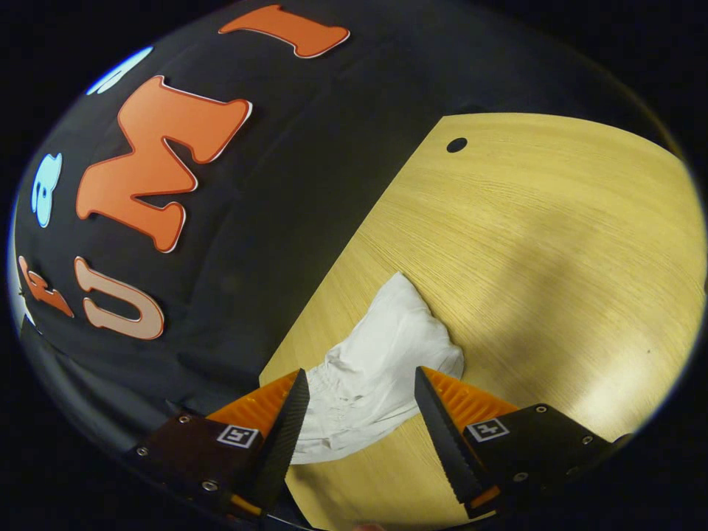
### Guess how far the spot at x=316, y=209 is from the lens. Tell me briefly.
Around 20.0in.

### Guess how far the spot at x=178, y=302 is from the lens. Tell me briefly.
Around 18.4in.

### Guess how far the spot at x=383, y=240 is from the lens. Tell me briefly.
Around 19.6in.

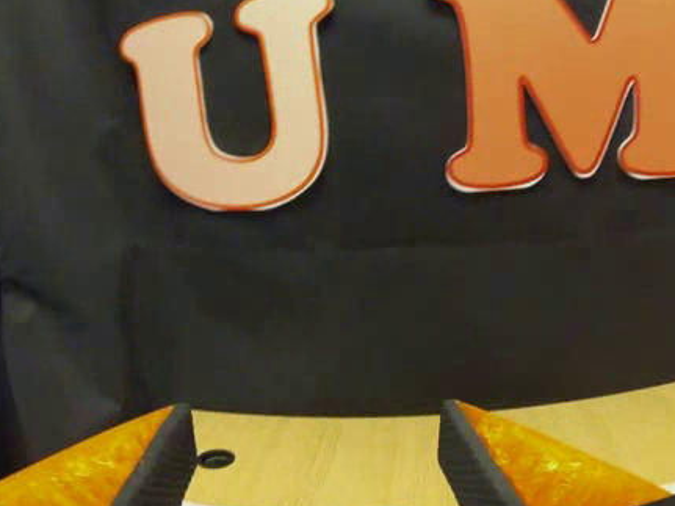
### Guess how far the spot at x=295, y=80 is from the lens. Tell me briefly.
Around 24.2in.

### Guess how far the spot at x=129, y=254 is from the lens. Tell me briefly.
Around 29.8in.

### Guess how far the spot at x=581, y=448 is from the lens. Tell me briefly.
Around 23.0in.

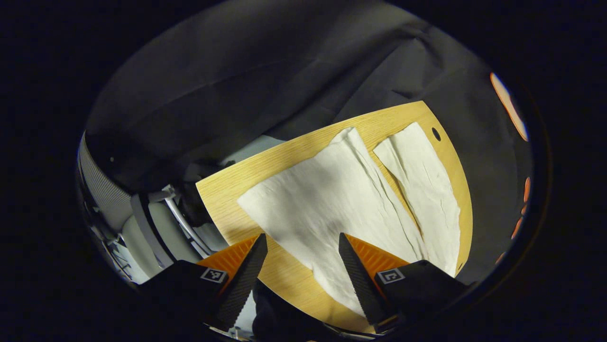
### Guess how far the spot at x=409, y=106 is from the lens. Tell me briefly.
Around 14.5in.

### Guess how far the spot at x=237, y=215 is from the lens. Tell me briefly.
Around 6.5in.

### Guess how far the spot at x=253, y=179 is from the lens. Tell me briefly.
Around 7.2in.

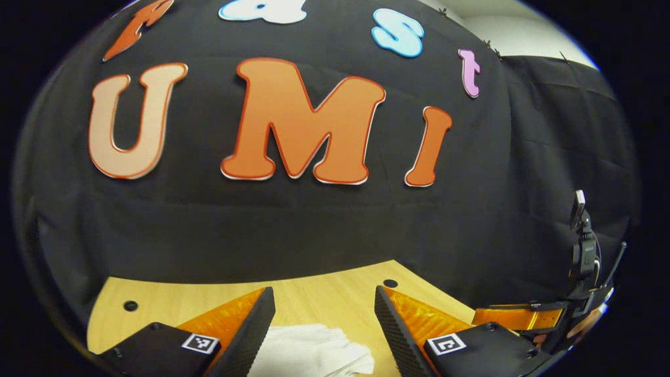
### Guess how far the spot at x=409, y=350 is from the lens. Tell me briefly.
Around 2.3in.

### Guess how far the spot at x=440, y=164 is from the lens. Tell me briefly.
Around 29.1in.

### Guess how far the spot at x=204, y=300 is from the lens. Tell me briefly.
Around 16.9in.

